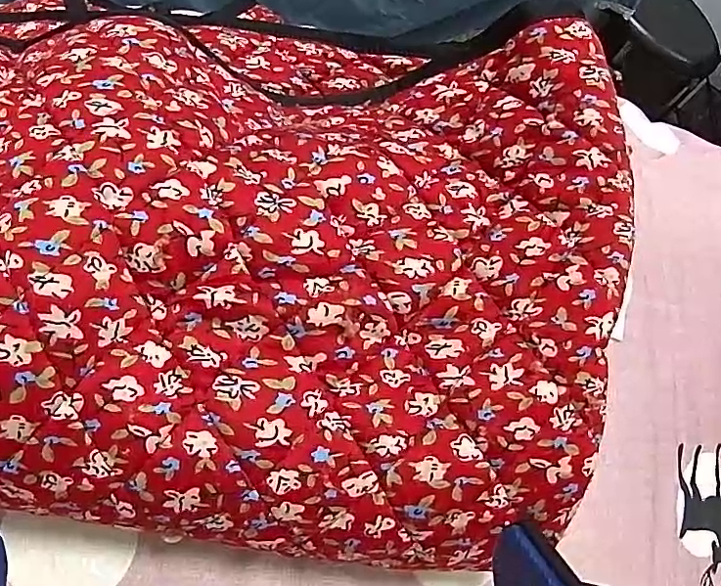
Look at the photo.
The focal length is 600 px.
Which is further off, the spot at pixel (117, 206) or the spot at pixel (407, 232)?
The spot at pixel (407, 232).
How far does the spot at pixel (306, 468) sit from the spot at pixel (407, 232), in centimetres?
9.3 centimetres.
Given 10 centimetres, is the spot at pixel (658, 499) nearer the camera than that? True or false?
False.
